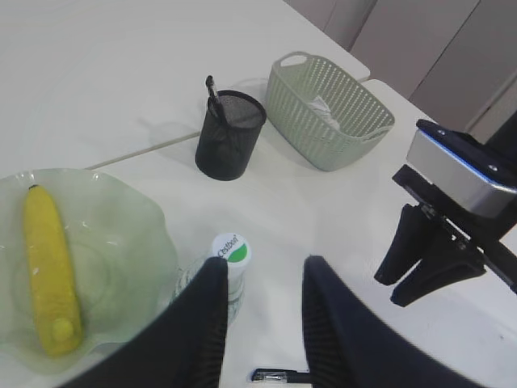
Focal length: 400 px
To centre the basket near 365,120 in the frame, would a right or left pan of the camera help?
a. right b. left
a
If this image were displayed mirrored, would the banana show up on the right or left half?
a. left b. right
b
